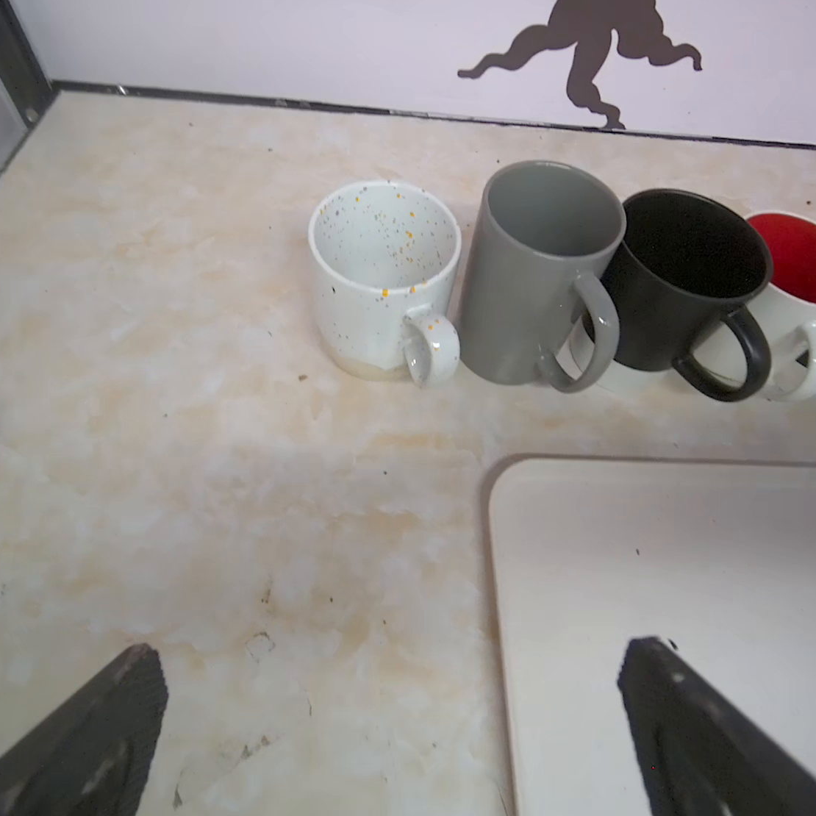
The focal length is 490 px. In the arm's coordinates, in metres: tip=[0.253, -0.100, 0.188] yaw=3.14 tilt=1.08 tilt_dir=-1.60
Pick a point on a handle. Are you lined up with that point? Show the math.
Handle: at (593, 295)
Where the gripper would land if it went straight down: (368, 731)
Error right in the picture: about 0.116 m
Error up in the picture: about 0.176 m
Picture right, in the arm's axes = (cos(yaw), sin(yaw)) = (cos(3.14), sin(3.14)) = (-1.000, 0.002)
Picture up, in the arm's axes = (-sin(yaw), cos(yaw)) = (-0.002, -1.000)
Move = error right * picture right + error up * picture up = 0.116 * (-1.000, 0.002) + 0.176 * (-0.002, -1.000) = (-0.116, -0.176) m
Target = tip + move = (0.253, -0.100) + (-0.116, -0.176) = (0.137, -0.276) m
Length of the move = sqrt((-0.116)^2 + (-0.176)^2) = 0.211 m
Lined up (within 0.02 m)? 0.211 >= 0.02, so no
